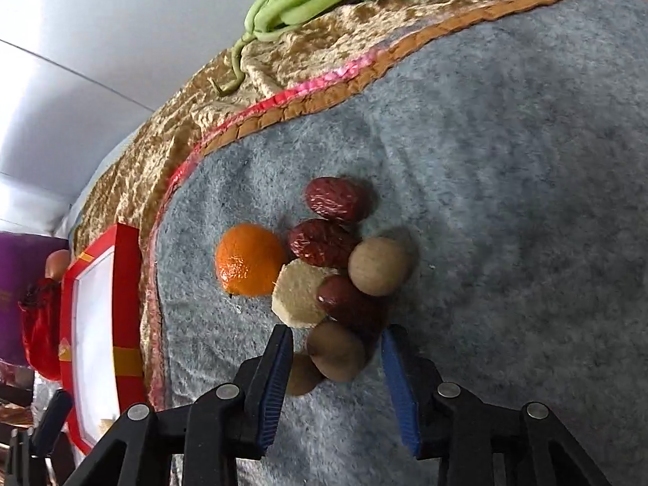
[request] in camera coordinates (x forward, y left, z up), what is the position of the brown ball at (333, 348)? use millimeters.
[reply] 117, 0, -37
